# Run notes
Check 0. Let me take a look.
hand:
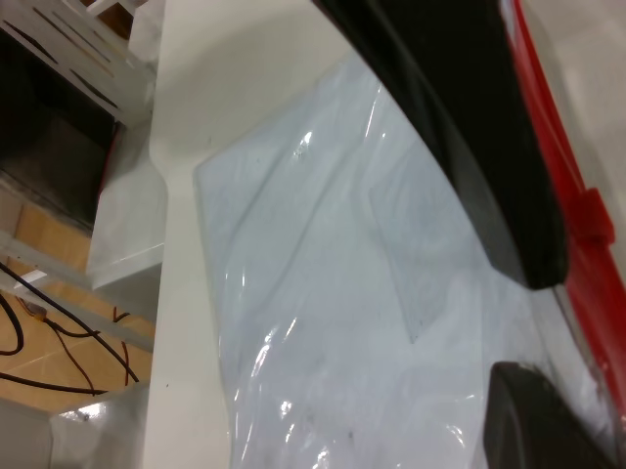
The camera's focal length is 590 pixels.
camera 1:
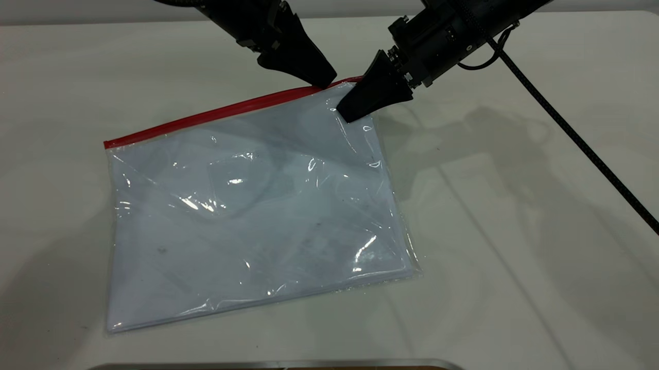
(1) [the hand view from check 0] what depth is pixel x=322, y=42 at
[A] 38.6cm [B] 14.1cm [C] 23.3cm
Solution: [A]
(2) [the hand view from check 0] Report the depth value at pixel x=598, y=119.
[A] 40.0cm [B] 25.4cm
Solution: [B]
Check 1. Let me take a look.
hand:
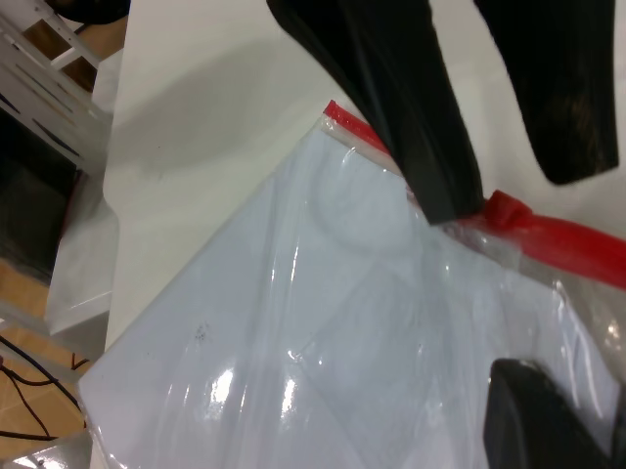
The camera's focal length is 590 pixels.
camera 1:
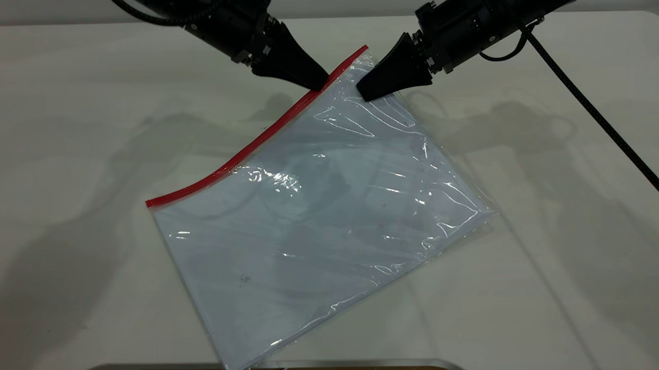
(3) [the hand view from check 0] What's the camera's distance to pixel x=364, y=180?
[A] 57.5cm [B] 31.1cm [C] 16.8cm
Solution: [B]
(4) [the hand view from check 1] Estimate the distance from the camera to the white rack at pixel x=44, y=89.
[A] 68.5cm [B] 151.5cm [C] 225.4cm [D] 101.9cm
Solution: [D]
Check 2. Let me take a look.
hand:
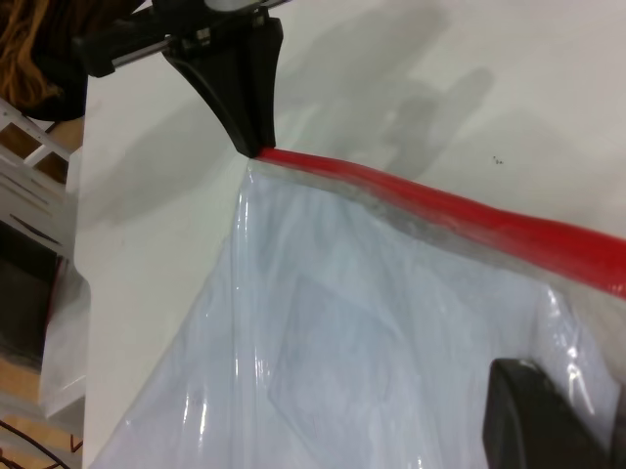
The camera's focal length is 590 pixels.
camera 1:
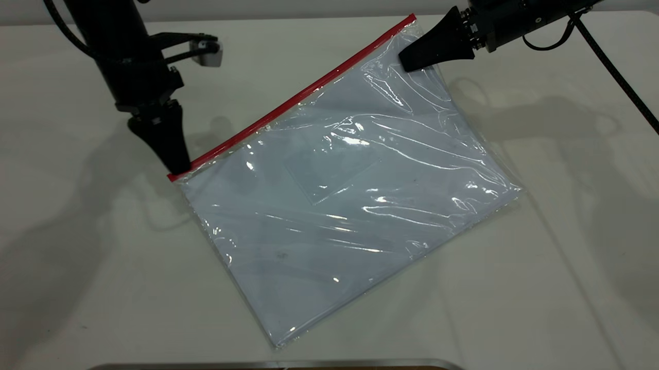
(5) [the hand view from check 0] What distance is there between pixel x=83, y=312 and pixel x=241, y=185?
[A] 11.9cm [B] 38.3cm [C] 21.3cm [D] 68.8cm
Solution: [D]
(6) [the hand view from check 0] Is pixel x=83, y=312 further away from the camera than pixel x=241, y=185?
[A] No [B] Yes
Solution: [B]
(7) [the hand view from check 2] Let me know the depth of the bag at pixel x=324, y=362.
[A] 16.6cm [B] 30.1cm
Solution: [B]
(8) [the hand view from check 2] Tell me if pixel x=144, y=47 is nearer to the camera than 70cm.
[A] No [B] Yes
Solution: [B]
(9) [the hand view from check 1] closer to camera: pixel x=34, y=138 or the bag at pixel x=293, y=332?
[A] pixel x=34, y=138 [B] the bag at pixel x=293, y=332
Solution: [B]
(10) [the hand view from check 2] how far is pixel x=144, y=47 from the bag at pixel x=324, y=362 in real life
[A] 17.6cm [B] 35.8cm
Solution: [A]
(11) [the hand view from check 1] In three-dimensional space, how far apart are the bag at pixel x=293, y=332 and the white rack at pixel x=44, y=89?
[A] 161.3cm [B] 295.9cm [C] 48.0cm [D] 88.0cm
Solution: [D]
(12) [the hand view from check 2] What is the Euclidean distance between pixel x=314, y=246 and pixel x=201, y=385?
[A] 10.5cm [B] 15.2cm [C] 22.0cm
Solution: [A]
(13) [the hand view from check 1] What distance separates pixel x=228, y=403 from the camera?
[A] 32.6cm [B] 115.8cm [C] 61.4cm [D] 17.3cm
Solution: [A]
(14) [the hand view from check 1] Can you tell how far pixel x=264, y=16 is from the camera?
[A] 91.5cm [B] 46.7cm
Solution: [B]
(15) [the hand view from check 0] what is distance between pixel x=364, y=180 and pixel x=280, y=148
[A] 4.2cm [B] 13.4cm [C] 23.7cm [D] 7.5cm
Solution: [D]
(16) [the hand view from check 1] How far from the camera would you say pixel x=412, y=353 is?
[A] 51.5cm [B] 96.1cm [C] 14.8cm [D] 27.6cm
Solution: [D]
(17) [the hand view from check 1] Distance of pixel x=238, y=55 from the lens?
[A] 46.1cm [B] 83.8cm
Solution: [A]
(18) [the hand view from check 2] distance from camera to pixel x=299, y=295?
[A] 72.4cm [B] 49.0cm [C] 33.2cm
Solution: [C]
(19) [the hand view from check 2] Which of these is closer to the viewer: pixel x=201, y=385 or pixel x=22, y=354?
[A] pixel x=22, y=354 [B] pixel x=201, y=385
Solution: [B]
